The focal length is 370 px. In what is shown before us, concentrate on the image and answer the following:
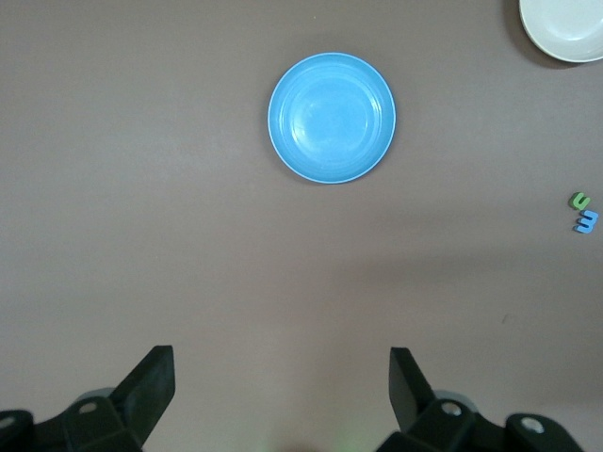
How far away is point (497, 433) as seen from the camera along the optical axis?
10.1 centimetres

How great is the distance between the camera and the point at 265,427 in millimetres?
675

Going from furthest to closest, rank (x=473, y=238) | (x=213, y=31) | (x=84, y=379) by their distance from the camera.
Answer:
(x=84, y=379), (x=473, y=238), (x=213, y=31)

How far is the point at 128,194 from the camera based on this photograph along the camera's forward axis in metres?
0.613

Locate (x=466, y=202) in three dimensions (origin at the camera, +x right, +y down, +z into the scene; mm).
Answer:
(273, -46, 611)

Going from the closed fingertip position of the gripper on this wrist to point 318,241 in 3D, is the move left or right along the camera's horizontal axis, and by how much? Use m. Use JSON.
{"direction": "right", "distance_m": 0.035}

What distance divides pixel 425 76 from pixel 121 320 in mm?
664

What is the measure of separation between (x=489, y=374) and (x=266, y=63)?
66.3cm

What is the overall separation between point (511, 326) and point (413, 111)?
413mm

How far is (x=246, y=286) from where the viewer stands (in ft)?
2.084

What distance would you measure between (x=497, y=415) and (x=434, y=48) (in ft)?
2.146

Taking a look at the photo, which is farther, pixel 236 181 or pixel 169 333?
pixel 169 333

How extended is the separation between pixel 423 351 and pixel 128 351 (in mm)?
530

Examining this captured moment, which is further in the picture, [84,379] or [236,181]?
[84,379]

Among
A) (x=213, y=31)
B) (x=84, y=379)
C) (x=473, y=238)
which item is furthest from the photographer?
(x=84, y=379)

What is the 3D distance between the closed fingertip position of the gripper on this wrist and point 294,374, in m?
0.533

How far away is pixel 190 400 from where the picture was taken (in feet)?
2.196

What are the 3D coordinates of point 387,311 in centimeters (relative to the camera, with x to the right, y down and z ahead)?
(14.6, 14.2, 63.9)

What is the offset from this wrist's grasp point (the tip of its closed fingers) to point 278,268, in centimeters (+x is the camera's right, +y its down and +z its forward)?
(-3.5, 0.5, 46.6)

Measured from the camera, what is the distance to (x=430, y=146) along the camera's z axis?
0.598 metres

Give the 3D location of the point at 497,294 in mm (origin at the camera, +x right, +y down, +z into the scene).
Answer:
(338, 112, 634)

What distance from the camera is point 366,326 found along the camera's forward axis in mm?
644

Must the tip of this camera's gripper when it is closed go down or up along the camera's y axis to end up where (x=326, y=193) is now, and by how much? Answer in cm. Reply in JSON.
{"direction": "up", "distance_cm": 12.3}

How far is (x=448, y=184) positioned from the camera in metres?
0.606

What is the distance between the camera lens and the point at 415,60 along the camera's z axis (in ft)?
1.898

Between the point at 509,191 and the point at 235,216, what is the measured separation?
0.462m

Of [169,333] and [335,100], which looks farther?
[169,333]
